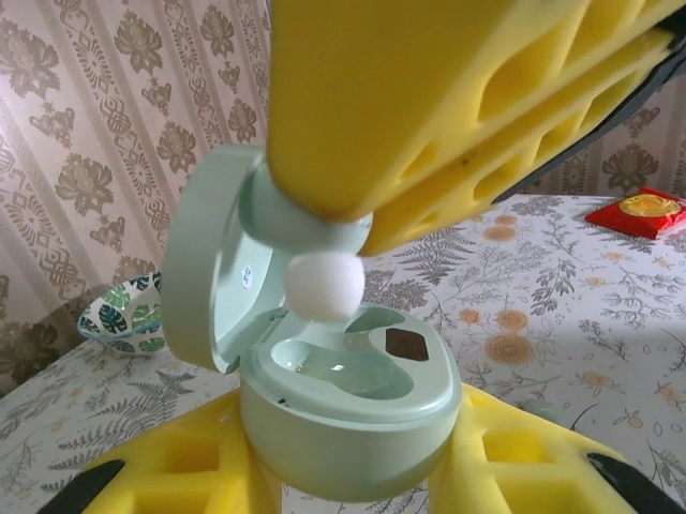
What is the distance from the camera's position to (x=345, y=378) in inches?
2.86

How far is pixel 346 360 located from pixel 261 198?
0.109ft

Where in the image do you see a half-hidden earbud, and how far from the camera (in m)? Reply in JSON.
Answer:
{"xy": [324, 287], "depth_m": 0.062}

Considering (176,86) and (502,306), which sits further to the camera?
(176,86)

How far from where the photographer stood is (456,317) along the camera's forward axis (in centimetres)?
41.1

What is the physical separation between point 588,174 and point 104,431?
692 millimetres

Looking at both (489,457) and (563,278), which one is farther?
(563,278)

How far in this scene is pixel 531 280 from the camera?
443 mm

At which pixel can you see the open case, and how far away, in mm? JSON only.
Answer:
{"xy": [354, 428], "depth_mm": 57}

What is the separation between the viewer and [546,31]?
0.04m

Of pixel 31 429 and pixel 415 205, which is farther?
pixel 31 429

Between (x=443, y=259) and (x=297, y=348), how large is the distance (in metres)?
0.45

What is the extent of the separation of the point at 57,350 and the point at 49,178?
0.646ft

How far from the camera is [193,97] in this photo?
0.61 metres

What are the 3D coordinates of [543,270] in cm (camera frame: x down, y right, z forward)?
(1.4, 21.5, 45.2)

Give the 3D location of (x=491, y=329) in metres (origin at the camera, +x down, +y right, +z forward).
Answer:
(0.066, 0.134, 0.387)

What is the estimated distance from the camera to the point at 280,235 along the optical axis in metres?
0.06

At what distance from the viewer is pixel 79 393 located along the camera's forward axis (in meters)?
0.41

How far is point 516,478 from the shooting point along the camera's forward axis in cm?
5.6
